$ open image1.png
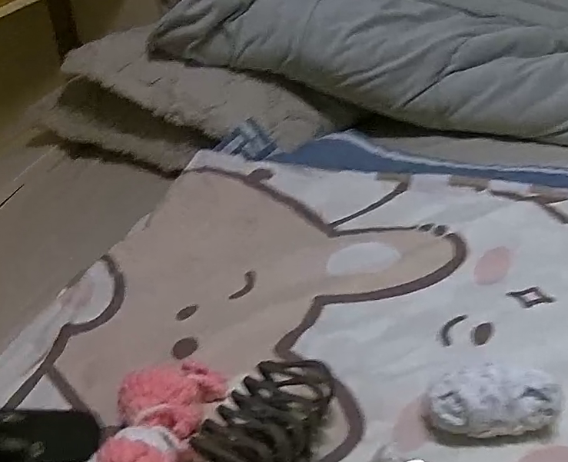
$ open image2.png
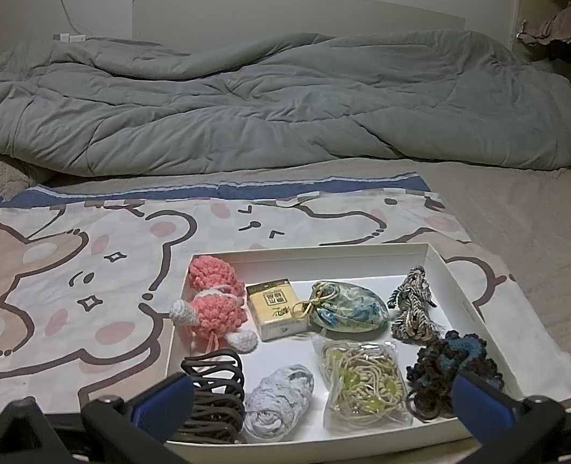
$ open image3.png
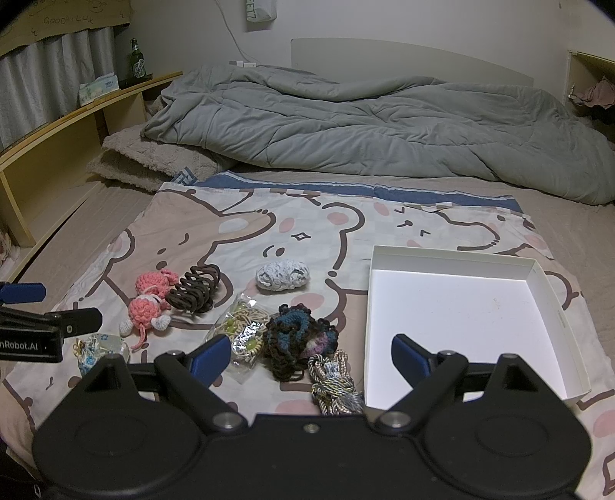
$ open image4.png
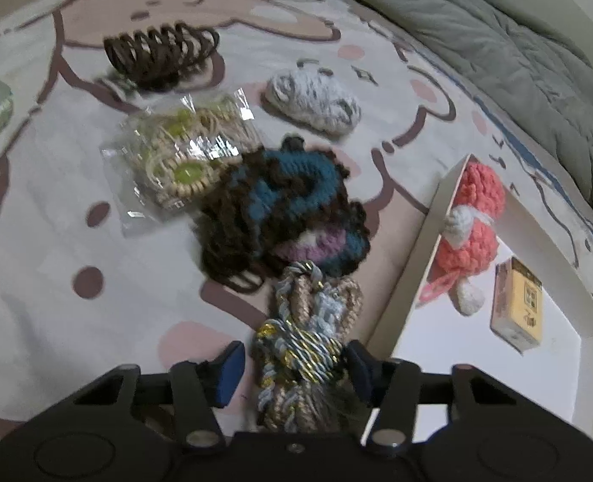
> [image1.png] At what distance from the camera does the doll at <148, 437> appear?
The doll at <148, 437> sits about 340 millimeters away.
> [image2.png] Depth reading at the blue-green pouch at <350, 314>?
Maybe 411 millimeters.
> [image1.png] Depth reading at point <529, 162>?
Looks like 629 millimeters.
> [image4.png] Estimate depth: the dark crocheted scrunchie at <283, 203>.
Somewhere near 157 millimeters.
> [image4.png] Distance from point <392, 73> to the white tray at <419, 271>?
I get 295 millimeters.
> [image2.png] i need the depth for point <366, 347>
Roughly 377 millimeters.
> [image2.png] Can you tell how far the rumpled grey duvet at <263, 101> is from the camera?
983 millimeters or so.
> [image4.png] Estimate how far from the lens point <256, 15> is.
332 millimeters from the camera.
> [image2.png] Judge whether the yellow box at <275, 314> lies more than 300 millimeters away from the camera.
Yes.
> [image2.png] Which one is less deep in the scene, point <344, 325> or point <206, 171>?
Point <344, 325> is the nearer one.
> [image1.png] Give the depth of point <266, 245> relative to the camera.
It's about 561 millimeters away.
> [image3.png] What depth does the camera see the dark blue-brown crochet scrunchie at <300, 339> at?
Looks like 318 millimeters.
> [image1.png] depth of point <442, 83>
About 698 millimeters.
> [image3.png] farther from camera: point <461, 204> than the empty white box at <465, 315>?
Yes.
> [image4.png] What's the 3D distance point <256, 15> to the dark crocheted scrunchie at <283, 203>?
My estimate is 328 millimeters.
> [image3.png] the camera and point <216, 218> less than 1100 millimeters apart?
Yes.
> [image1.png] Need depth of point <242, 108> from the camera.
Roughly 748 millimeters.
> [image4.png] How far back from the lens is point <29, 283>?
Somewhere near 135 millimeters.
